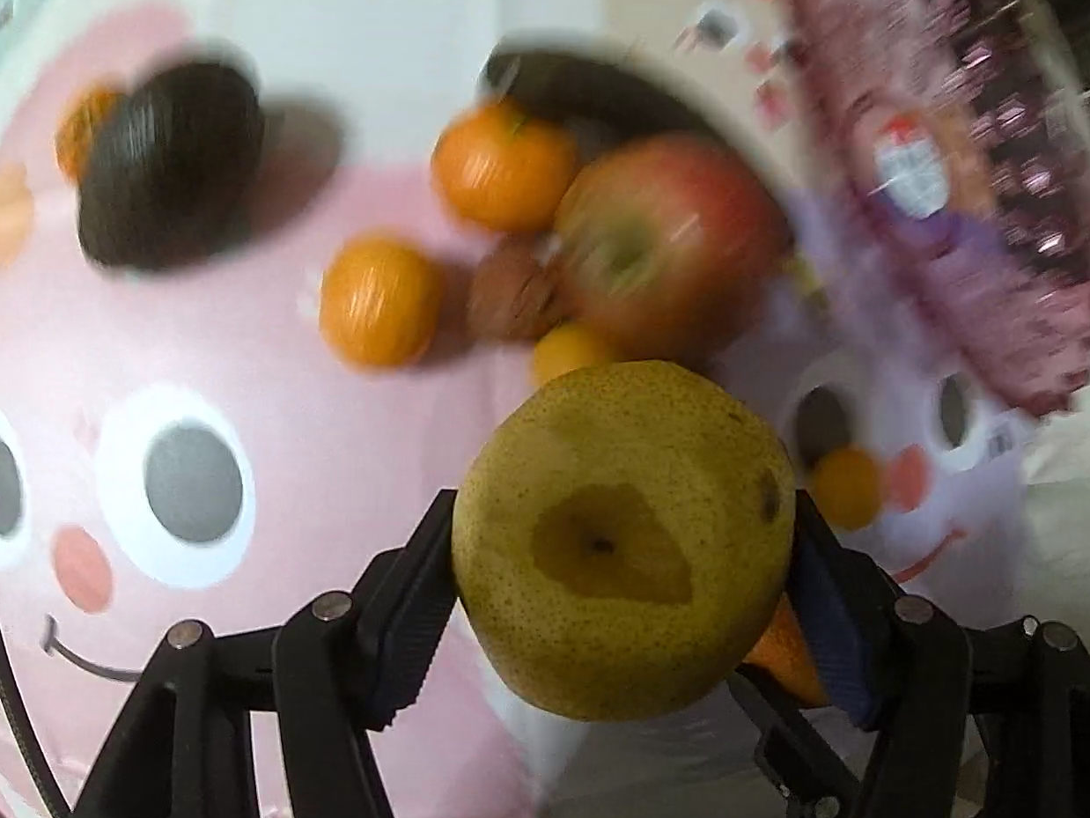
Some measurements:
Poking the avocado so it moves away from the image's vertical centre line: right or left side?
Options: left | right
Answer: right
Of the two upright gridlines in a rule-of-thirds overlay, which one, left or right, is closer to the avocado?
Options: left | right
Answer: left
